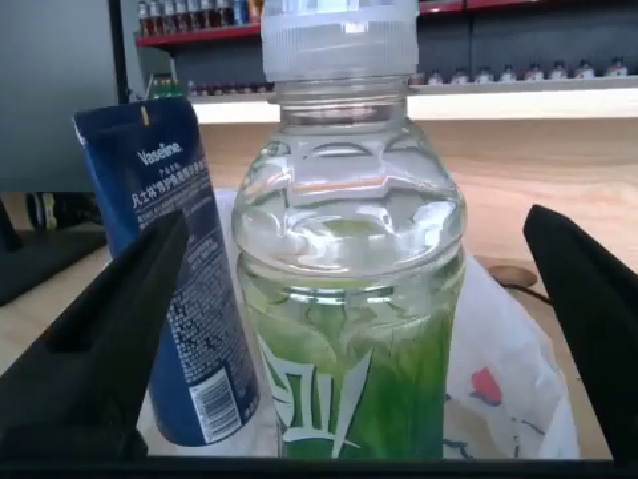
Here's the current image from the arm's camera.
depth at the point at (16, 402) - 0.065 m
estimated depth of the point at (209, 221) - 0.222 m
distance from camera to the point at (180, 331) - 0.194 m
